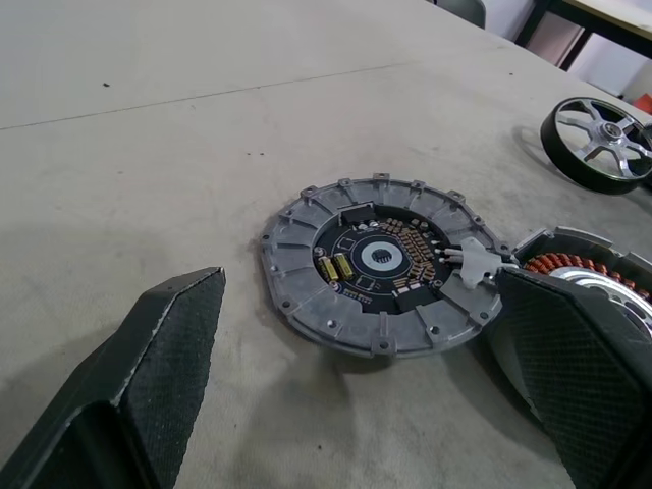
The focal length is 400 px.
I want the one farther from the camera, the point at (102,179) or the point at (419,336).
The point at (102,179).
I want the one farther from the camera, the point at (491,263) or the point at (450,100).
The point at (450,100).
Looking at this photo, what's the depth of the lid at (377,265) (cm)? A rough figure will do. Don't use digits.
Thirteen centimetres.
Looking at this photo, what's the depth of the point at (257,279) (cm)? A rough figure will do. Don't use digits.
Thirteen centimetres.
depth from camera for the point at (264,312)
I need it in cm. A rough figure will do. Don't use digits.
Twelve centimetres.
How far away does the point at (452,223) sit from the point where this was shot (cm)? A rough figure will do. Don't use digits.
Fourteen centimetres.
